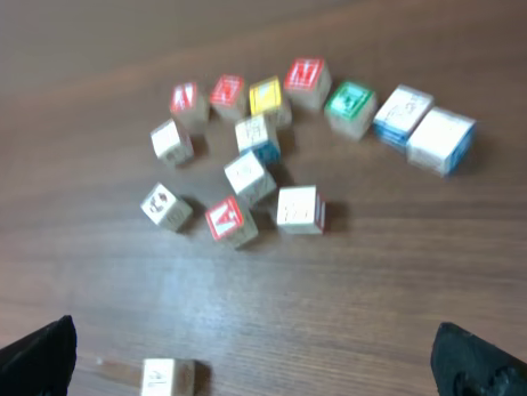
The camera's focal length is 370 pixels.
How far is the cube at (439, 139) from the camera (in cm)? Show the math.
Real span ~ 4.1 cm
Edges: (429, 167), (450, 112)
Span in the image = sqrt((450 - 429)**2 + (167 - 112)**2) = 59 px
Depth = focal length * real span / span in the image = 370 * 4.1 / 59 = 25.7 cm
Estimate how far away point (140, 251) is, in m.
0.373
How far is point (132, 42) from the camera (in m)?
0.477
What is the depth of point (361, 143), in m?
0.313
